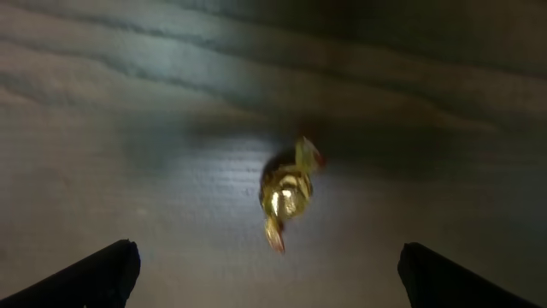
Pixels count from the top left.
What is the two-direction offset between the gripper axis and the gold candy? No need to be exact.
Right: 5 mm / up: 4 mm
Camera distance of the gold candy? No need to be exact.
Approximately 117 mm
